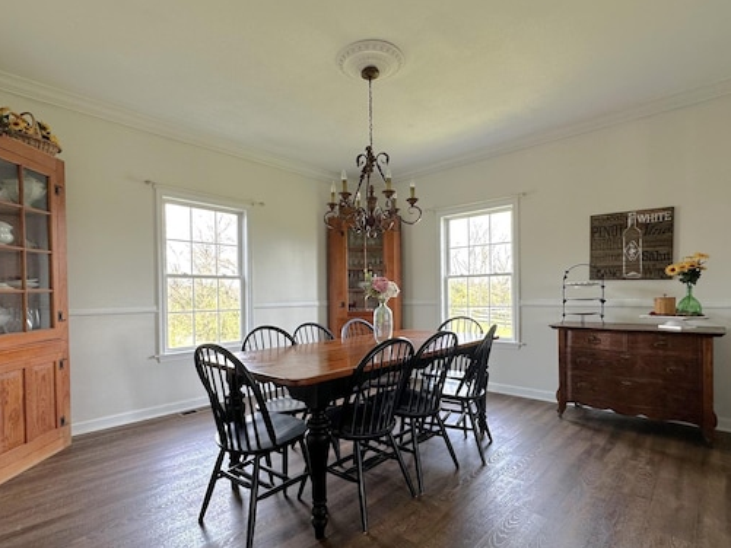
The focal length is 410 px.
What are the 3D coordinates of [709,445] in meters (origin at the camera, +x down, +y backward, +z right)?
(1.26, -3.01, 2.52)

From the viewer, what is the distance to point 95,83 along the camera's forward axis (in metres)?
3.23

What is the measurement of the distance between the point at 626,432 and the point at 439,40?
328 cm

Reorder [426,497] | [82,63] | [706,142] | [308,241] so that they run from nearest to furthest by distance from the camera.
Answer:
[426,497]
[82,63]
[706,142]
[308,241]

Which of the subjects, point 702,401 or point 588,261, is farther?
point 588,261

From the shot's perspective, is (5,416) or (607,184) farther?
(607,184)

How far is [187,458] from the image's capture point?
288 centimetres

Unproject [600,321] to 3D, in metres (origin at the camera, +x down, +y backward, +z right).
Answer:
(0.46, -3.96, 2.23)

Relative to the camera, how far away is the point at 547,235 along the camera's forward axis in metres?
4.35

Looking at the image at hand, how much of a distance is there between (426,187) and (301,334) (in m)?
2.42

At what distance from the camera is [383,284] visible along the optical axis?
313 cm

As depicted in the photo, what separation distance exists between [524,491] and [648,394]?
5.32 ft

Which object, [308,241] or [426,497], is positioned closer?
[426,497]

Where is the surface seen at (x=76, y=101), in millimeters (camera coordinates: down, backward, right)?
(-1393, -3419, -2350)

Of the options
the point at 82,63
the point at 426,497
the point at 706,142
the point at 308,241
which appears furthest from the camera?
the point at 308,241

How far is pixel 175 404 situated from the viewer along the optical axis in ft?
13.0

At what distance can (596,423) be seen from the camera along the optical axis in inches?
139

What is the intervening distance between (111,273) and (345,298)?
8.61 feet

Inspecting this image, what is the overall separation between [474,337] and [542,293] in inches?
53.1

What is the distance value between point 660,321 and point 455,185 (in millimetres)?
2532

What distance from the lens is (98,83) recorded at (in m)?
3.23

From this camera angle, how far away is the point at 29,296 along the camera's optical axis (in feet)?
9.51

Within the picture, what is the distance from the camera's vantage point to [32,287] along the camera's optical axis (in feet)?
9.57
